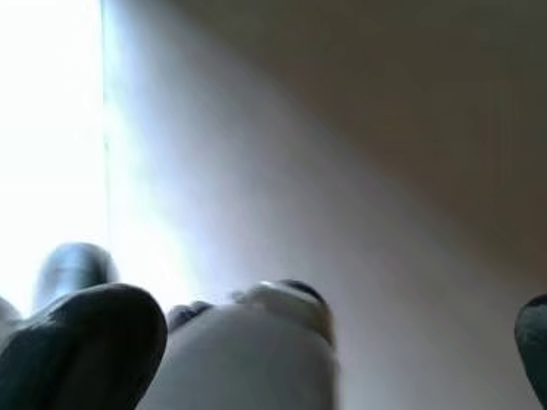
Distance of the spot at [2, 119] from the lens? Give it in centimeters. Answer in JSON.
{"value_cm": 64.9}
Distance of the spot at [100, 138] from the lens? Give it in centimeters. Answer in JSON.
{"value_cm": 63.2}
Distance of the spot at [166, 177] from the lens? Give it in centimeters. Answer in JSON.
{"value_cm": 62.0}
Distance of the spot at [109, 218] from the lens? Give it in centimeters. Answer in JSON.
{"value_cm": 62.5}
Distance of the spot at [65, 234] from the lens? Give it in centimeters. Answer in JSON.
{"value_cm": 63.0}
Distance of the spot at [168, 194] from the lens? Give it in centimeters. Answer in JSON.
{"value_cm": 61.8}
